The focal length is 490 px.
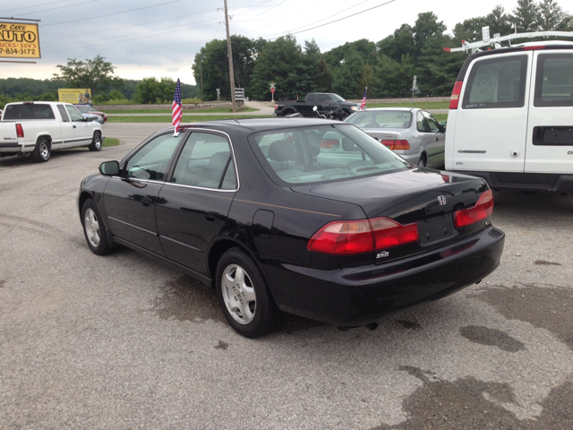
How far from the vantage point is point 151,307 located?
422 cm

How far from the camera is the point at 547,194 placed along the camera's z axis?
27.5ft

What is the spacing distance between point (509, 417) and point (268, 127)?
2.58 meters

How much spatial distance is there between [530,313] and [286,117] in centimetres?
266

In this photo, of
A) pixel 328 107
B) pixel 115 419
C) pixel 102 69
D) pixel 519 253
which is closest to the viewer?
pixel 115 419

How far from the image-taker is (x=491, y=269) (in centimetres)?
359

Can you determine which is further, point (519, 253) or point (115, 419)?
point (519, 253)

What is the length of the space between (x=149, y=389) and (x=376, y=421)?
1.38 metres

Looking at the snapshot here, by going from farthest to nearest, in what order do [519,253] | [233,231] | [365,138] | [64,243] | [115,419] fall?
[64,243] → [519,253] → [365,138] → [233,231] → [115,419]

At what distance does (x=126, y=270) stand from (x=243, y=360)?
2.40m

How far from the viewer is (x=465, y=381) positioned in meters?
2.92

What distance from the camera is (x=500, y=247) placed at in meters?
3.63

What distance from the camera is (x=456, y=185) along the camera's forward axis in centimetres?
340

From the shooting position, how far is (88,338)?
369cm

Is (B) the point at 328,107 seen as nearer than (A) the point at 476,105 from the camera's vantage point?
No

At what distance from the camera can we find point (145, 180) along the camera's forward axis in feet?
15.1

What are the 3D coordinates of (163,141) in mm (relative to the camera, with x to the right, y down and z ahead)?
(-1172, -703, 4633)

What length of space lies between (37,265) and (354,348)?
155 inches

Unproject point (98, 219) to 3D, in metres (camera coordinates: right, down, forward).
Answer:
(-2.12, 0.06, 5.50)

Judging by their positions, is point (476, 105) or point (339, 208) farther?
point (476, 105)

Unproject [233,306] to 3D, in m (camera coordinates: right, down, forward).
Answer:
(-0.40, 0.69, 3.66)

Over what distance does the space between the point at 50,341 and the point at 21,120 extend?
1336cm

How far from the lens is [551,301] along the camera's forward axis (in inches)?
158
